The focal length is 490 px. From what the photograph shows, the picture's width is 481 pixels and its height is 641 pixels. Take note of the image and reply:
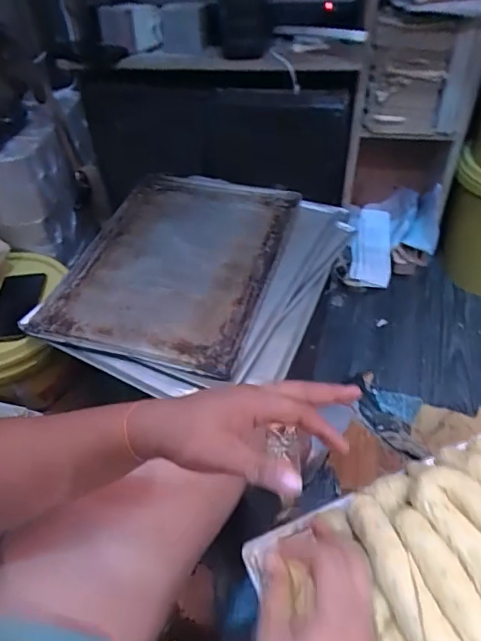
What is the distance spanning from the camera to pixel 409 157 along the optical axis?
120.9cm

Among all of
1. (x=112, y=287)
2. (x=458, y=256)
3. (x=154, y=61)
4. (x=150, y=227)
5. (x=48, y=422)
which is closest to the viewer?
(x=48, y=422)

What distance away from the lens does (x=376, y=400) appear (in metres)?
1.004

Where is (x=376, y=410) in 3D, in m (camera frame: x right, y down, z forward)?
(0.276, 0.184, 0.992)

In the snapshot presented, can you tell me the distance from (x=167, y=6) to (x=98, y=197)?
458mm

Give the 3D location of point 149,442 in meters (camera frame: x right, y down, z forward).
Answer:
(-0.066, 0.088, 0.354)

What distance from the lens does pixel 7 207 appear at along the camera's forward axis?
0.889 meters

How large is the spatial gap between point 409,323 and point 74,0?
3.605ft

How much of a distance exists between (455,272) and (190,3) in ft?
2.795

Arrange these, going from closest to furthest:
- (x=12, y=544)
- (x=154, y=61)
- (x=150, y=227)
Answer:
(x=12, y=544) < (x=150, y=227) < (x=154, y=61)

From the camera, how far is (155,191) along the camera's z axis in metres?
1.010

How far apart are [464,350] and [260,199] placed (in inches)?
22.03

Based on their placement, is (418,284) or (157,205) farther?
(418,284)

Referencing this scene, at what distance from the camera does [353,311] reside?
122.2 cm

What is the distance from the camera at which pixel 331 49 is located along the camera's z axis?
0.956 metres

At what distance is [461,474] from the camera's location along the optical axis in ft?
1.496

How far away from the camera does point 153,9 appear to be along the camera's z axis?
112.5cm

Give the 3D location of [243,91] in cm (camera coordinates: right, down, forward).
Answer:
(0.7, -47.9, 102.5)

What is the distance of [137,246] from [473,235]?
75.3 centimetres

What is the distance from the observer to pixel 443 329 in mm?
1117

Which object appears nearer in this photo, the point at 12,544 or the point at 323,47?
the point at 12,544

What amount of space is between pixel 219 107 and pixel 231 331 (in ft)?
1.945

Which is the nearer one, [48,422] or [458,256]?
[48,422]
